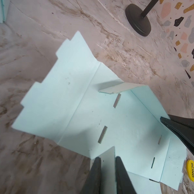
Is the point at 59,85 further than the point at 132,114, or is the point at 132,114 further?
the point at 132,114

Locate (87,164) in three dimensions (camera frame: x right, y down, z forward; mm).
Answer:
(-13, 96, 163)

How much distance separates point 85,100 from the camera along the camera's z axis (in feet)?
0.447

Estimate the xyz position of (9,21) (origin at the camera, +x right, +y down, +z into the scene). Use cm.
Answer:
(-13.0, -10.5, 18.4)

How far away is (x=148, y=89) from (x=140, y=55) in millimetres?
226

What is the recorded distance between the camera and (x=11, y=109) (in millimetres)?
148

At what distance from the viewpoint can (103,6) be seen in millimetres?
319

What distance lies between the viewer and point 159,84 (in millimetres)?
330

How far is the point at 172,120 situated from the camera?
0.495 feet

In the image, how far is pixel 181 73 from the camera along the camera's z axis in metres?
0.449

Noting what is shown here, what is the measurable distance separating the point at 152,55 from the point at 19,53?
0.369 m

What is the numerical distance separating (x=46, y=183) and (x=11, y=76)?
0.137 metres

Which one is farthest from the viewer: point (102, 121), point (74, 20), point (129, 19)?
point (129, 19)

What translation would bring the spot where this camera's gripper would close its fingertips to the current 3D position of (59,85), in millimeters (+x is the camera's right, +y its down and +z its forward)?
(-44, -65, 17)

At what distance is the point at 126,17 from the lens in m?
0.363

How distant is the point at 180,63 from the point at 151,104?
460mm

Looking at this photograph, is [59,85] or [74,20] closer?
[59,85]

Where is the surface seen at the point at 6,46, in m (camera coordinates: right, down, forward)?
(-0.125, -0.066, 0.171)

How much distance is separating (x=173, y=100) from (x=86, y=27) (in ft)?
1.095

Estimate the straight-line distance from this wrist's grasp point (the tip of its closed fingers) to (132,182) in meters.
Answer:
0.087

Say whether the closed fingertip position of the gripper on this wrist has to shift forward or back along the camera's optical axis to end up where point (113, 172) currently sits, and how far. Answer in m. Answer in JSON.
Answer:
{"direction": "back", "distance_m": 0.018}

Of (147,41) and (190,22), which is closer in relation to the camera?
(147,41)

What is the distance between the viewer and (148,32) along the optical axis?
0.381m

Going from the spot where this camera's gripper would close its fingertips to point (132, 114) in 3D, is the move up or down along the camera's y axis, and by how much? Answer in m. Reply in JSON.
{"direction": "up", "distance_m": 0.029}

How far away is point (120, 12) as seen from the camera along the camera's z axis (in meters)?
0.357

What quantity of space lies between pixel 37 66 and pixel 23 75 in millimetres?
24

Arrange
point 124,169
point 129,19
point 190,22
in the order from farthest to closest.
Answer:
point 190,22 → point 129,19 → point 124,169
